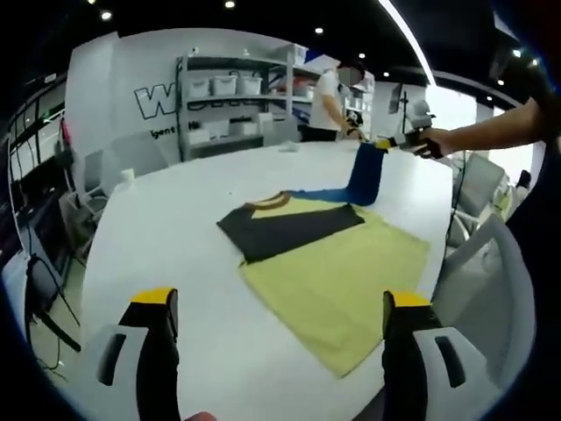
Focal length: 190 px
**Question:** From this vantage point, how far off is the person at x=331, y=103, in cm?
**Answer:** 138.1 cm

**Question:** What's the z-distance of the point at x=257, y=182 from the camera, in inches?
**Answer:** 25.7 in

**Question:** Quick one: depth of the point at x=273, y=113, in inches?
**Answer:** 116.9 in

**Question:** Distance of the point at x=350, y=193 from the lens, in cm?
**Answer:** 55.9 cm

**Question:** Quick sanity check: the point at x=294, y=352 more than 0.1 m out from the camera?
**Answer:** yep

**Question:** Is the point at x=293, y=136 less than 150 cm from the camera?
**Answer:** nope

